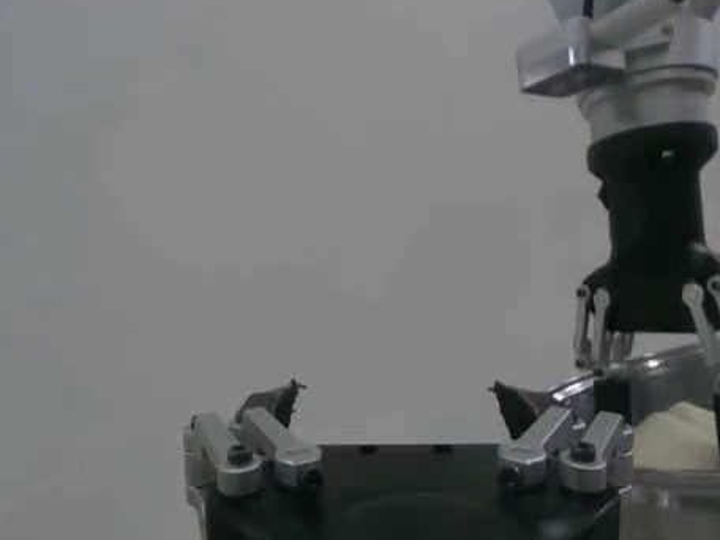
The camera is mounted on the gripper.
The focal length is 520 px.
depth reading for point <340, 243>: 60.4 cm
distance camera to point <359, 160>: 60.3 cm
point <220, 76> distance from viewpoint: 58.7 cm
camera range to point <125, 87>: 58.0 cm
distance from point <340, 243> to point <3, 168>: 38.1 cm
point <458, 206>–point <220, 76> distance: 31.0 cm
